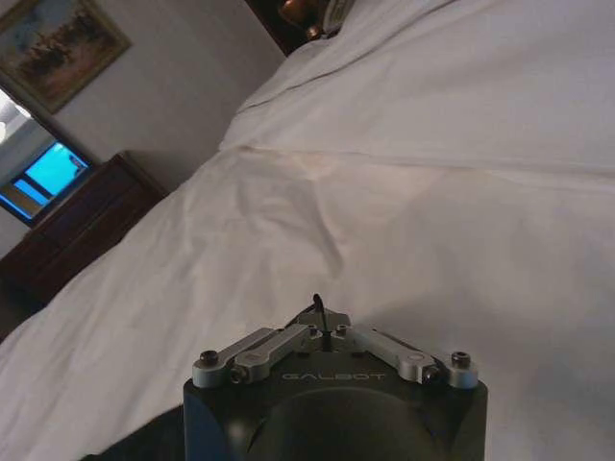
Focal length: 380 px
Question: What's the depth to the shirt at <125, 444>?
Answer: About 36 cm.

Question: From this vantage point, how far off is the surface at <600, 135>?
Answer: Roughly 19 cm.

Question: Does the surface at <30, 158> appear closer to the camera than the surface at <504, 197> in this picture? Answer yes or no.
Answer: No

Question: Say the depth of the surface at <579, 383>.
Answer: It's about 16 cm away.

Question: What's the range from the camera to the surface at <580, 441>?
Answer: Approximately 15 cm.

